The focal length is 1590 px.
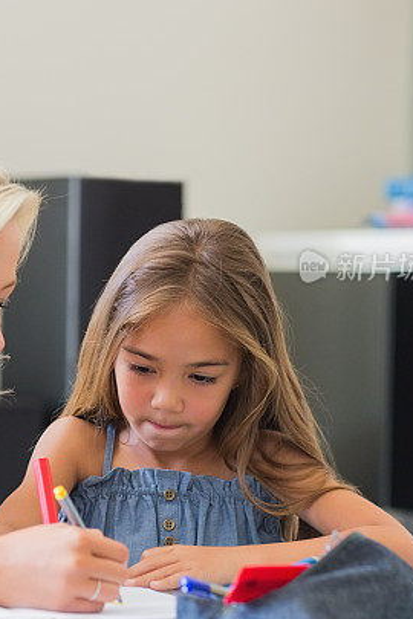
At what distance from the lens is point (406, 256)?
2836 mm

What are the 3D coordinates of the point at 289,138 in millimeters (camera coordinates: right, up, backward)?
(167, 344, -3200)

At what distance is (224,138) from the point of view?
310 cm

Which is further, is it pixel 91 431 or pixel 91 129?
pixel 91 129

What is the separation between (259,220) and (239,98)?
244mm

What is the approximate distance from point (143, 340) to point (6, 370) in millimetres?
1124

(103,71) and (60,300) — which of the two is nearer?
(60,300)

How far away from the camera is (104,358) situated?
1.50 meters

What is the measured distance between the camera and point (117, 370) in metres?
1.48

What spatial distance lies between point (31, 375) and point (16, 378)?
5 cm

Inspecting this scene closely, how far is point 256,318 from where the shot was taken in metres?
1.49

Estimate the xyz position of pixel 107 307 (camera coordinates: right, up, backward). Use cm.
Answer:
(-9, 0, -151)

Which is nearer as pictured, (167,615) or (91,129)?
(167,615)

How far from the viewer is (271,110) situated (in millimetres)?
3166

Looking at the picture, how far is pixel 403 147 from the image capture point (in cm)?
339

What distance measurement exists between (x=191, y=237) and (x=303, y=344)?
1369 mm

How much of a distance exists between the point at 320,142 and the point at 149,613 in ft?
7.75

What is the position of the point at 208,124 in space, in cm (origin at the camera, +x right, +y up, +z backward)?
(0, 36, -307)

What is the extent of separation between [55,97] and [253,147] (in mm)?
468

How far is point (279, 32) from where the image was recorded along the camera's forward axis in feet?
10.4

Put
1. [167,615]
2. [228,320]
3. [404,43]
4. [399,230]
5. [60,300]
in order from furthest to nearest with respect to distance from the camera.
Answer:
[404,43] → [399,230] → [60,300] → [228,320] → [167,615]

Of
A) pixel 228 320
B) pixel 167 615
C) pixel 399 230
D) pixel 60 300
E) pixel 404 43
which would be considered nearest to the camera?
pixel 167 615

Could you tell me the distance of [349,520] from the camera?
140cm
